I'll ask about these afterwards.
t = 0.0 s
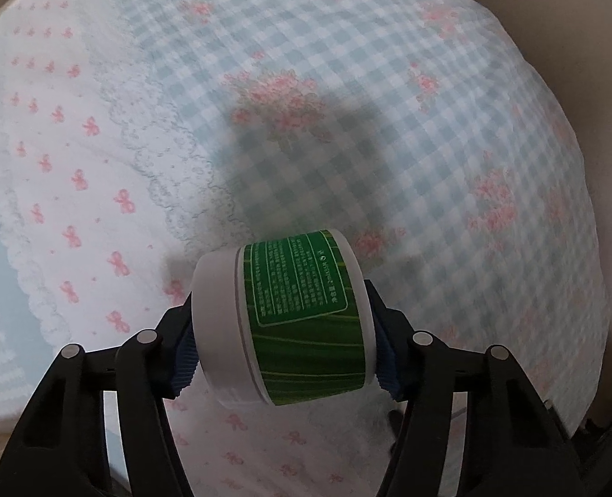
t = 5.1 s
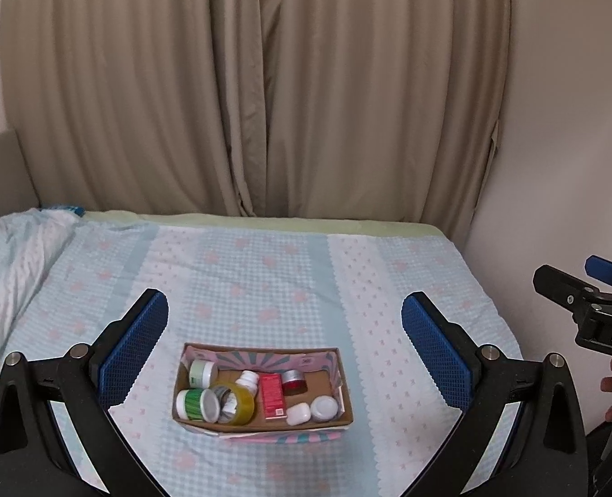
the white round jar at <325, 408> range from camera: 48 cm.
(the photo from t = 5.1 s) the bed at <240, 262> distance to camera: 86 cm.
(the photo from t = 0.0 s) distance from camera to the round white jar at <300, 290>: 8 cm.
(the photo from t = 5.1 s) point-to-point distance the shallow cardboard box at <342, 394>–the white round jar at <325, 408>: 5 cm.
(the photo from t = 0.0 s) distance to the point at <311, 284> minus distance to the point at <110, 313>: -2 cm.
